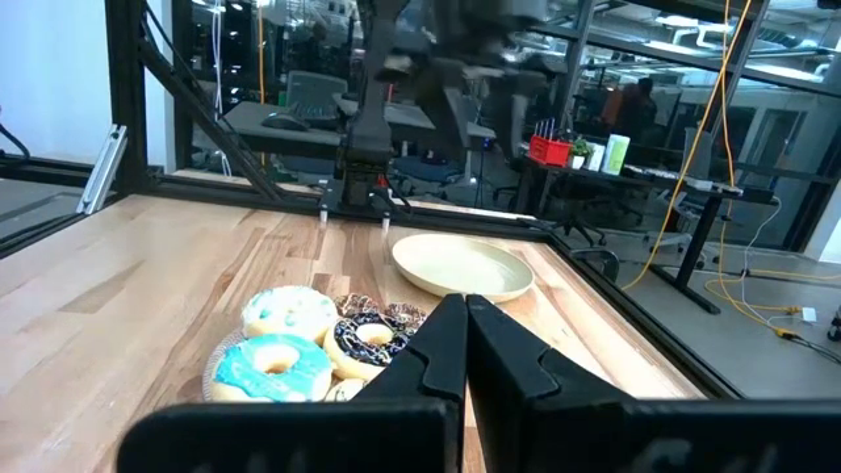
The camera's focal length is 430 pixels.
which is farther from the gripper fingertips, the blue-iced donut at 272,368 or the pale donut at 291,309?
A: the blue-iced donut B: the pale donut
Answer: B
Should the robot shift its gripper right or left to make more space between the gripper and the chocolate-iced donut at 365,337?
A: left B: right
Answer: B
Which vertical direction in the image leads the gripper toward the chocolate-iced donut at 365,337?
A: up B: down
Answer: B
